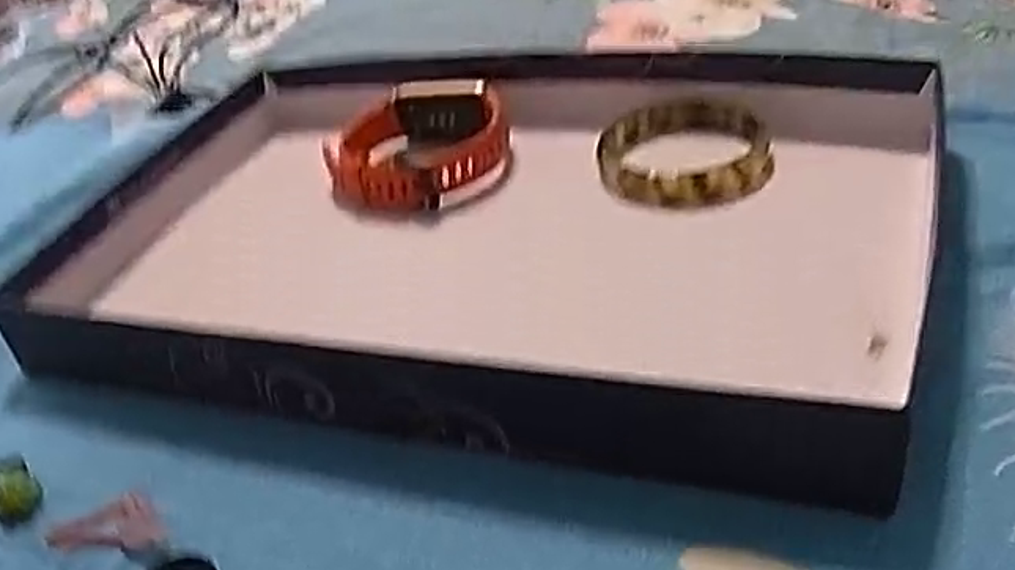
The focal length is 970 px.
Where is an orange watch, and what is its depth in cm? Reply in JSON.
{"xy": [446, 126], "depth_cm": 37.2}
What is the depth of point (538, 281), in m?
0.296
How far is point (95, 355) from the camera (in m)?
0.297
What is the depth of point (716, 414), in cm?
20.1
